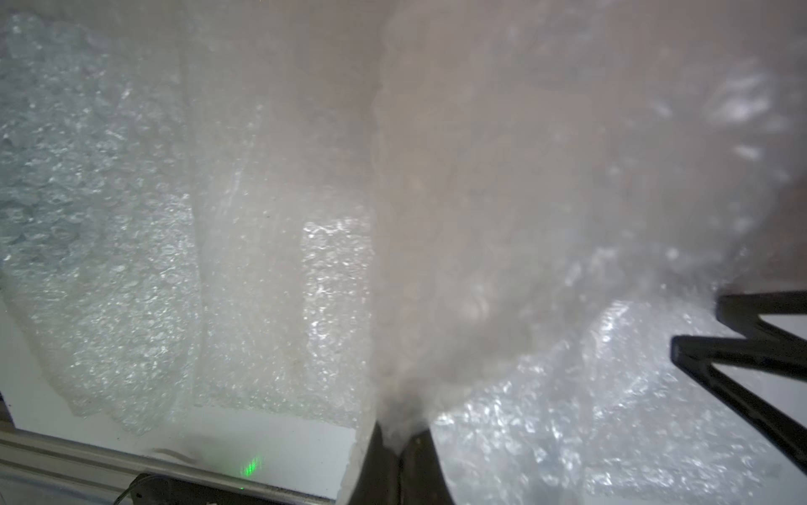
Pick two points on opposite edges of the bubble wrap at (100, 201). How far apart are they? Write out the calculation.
Real span ≈ 29.0 cm
Edges: (100, 35), (100, 411)
Apparent span = 411 − 35 = 376 px
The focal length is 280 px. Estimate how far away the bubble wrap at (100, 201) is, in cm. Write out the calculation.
Distance = focal length × real span ÷ apparent span = 280 × 29.0 ÷ 376 = 21.6 cm
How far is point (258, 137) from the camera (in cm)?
16.3
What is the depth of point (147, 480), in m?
0.267
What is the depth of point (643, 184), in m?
0.145
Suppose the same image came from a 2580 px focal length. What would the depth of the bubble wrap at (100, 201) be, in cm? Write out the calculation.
Distance = focal length × real span ÷ apparent span = 2580 × 29.0 ÷ 376 = 199.0 cm
